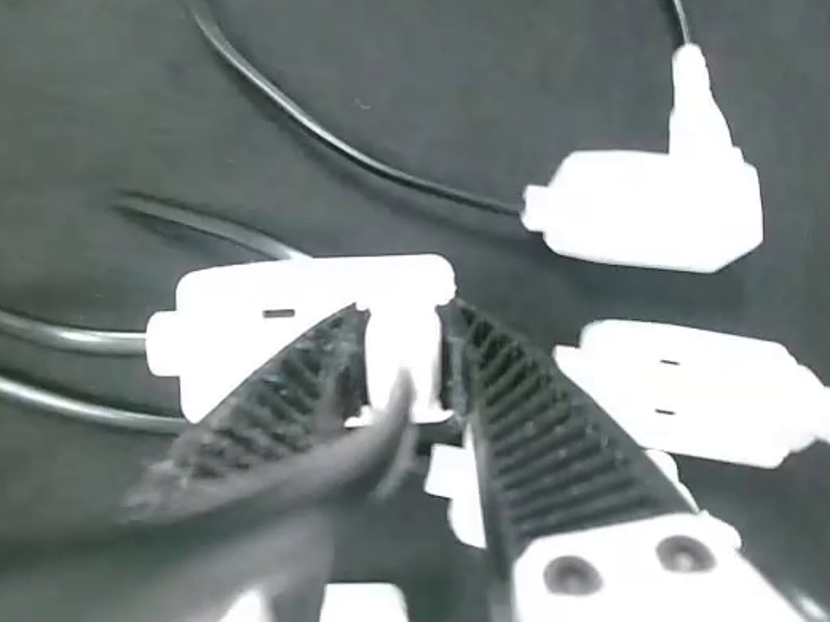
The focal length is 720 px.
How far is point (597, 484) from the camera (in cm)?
8.7
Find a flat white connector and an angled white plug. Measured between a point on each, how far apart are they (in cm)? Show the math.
Flat white connector: pixel (690, 391), depth ≈ 16.5 cm
Angled white plug: pixel (642, 209), depth ≈ 17.0 cm
Gap in the image plane ≈ 4.2 cm
Depth gap = 17.0 − 16.5 = 0.5 cm
Straight-line distance = √(gap in the image plane² + depth gap²) = √(4.2² + 0.5²) = 4.2 cm
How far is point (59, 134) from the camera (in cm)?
18.6
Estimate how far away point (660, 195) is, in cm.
17.0
